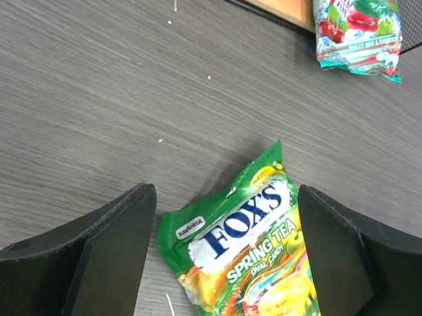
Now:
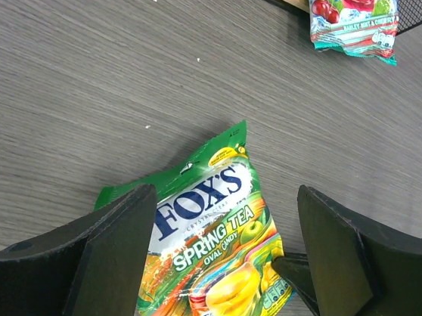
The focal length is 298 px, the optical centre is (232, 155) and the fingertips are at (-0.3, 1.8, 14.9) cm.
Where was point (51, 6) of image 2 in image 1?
[76, 29]
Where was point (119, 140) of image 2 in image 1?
[133, 152]
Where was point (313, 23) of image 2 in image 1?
[319, 43]
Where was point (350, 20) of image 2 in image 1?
[355, 40]
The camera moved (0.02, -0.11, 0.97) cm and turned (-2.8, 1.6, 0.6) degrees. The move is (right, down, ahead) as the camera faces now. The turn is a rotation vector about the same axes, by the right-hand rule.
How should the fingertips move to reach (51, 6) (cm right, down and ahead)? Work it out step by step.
Match in image 1: (76, 29)
Lens distortion: small
With the camera's turn undone = (76, 29) rotated by (2.8, -1.6, -0.6) degrees = (60, 11)
Disparity in x = 60 - 51 = 9 px, too small to triangulate
Depth by eye ≈ 19.1 cm
Right of the camera ≈ -11.8 cm
Down from the camera ≈ -9.7 cm
From the fingertips = (right, down, depth) - fingertips = (-11.8, -9.7, 19.1) - (-0.3, 1.8, 14.9) = (-11.5, -11.5, 4.2) cm
Would the fingertips close on that exact spot? no
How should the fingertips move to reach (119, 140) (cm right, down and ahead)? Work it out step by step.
Match in image 1: (133, 152)
Lens distortion: small
With the camera's turn undone = (133, 152) rotated by (2.8, -1.6, -0.6) degrees = (123, 138)
Disparity in x = 123 - 119 = 4 px, too small to triangulate
Depth by eye ≈ 20.6 cm
Right of the camera = (x - centre x) × depth / focal length = (119 - 232) × 20.6 / 298 = -7.8 cm
Down from the camera = (y - centre y) × depth / focal length = (140 - 155) × 20.6 / 298 = -1.0 cm
From the fingertips = (right, down, depth) - fingertips = (-7.8, -1.0, 20.6) - (-0.3, 1.8, 14.9) = (-7.5, -2.8, 5.7) cm
Would the fingertips close on that exact spot? no
